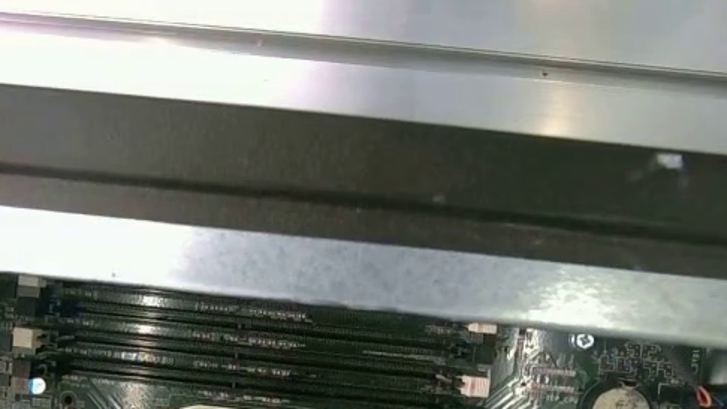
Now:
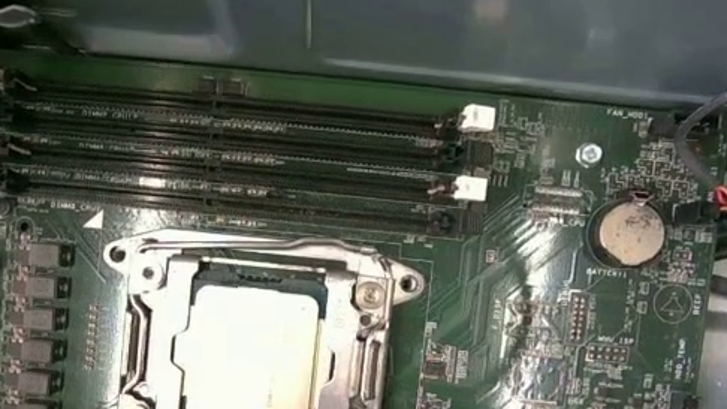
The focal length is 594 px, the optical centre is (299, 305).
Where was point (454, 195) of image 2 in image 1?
[460, 389]
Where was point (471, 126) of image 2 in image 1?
[476, 330]
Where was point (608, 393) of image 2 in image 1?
out of view
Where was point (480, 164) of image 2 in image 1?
[484, 361]
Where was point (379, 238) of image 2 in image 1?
out of view
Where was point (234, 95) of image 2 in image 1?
hidden
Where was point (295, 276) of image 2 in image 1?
out of view
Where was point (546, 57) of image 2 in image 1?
hidden
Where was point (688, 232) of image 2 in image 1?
out of view
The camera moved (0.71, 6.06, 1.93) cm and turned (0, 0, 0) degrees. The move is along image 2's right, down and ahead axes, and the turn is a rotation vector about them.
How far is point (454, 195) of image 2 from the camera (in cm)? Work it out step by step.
Match in image 1: (460, 389)
Lens distortion: small
With the camera's turn undone = (460, 389) rotated by (0, 0, 0) degrees = (460, 389)
Disparity in y = 389 - 195 = 194 px
Pixels from centre = 389 - 305 = 84 px
Depth = (focal length × move down - pixels from centre × move ahead) / disparity = (594 × 6.06 - 84 × 1.93) / 194 = (3599.64 - 162.12) / 194 = 3437.52 / 194 = 17.7 cm
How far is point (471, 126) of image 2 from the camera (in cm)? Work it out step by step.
Match in image 1: (476, 330)
Lens distortion: small
With the camera's turn undone = (476, 330) rotated by (0, 0, 0) degrees = (476, 330)
Disparity in y = 330 - 126 = 204 px
Pixels from centre = 330 - 305 = 25 px
Depth = (focal length × move down - pixels from centre × move ahead) / disparity = (594 × 6.06 - 25 × 1.93) / 204 = (3599.64 - 48.25) / 204 = 3551.39 / 204 = 17.4 cm
